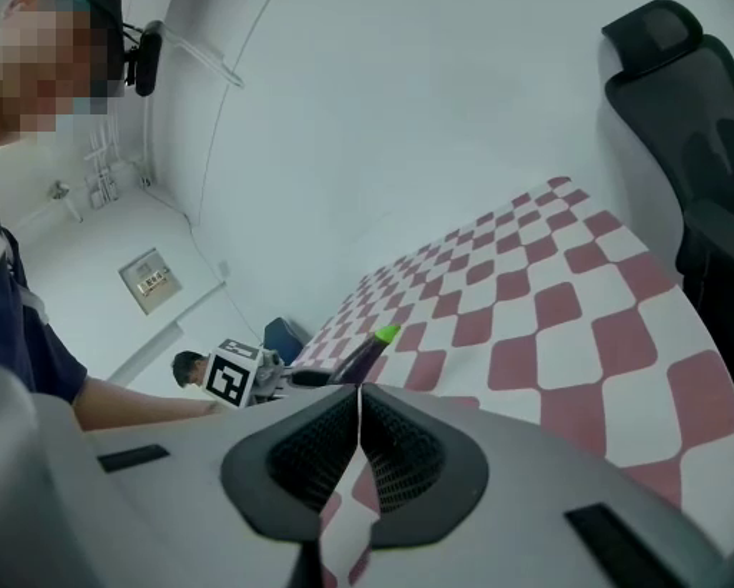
Locate an eggplant and estimate the distance from the camera (cm). Answer in JSON. -> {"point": [364, 356], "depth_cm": 28}
Of the point at (356,251) and the point at (398,126), which lies nearer to the camera? Answer in JSON. -> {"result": "point at (398,126)"}
